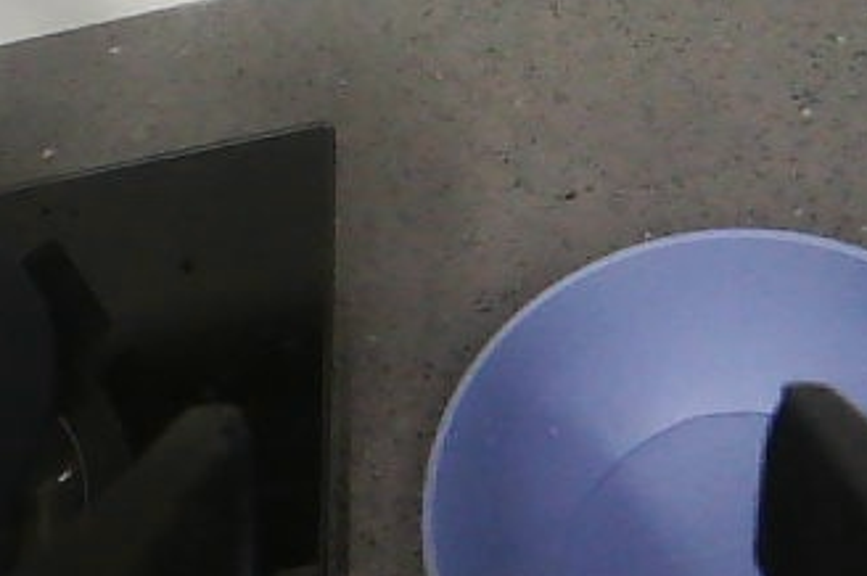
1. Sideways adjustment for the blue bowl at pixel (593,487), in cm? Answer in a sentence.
The TCP must translate sideways to align with the blue bowl at pixel (593,487), by 2.5 centimeters right.
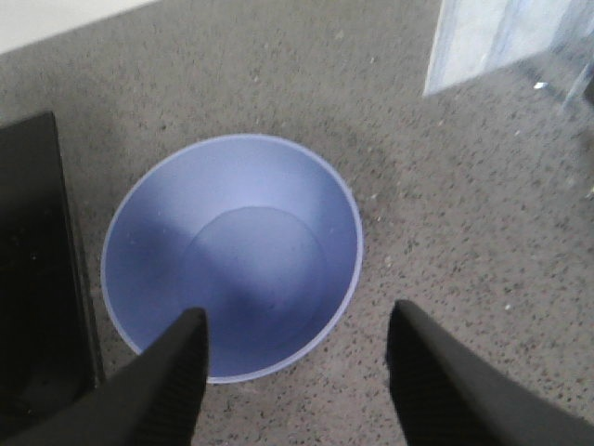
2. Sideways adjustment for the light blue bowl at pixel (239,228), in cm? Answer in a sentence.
The TCP must translate sideways to align with the light blue bowl at pixel (239,228), by 4.2 centimeters left.
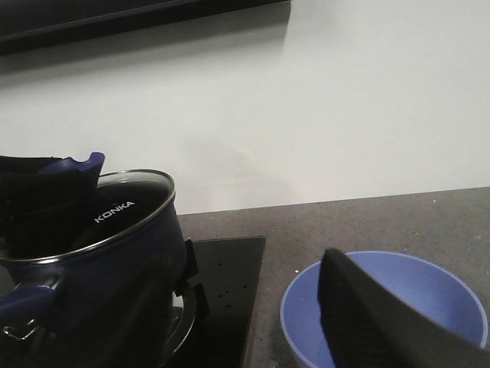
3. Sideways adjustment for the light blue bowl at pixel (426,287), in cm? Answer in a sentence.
The TCP must translate sideways to align with the light blue bowl at pixel (426,287), by 15.8 centimeters right.
